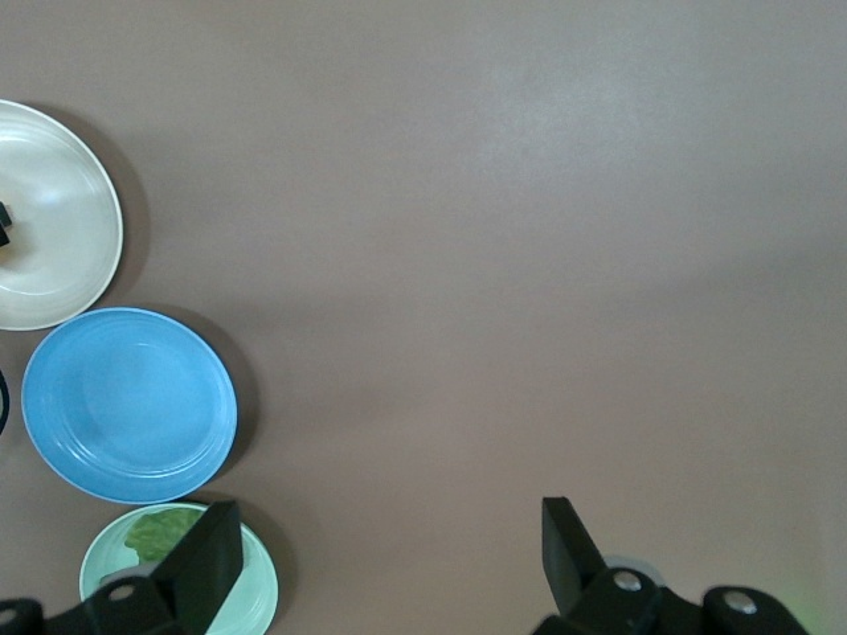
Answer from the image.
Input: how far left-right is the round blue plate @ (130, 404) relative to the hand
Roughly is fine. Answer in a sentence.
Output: Laterally, the round blue plate @ (130, 404) lies away from the gripper tips by 28 cm to the left.
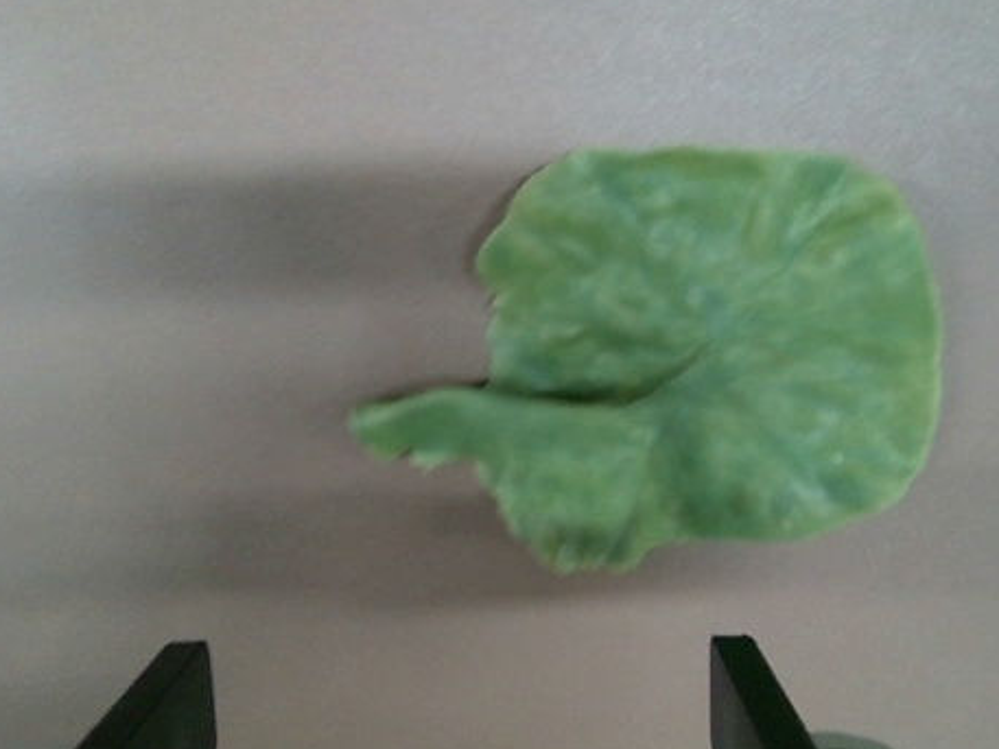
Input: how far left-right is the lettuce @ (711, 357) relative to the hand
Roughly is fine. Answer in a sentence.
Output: Laterally, the lettuce @ (711, 357) lies away from the gripper tips by 6 cm to the right.
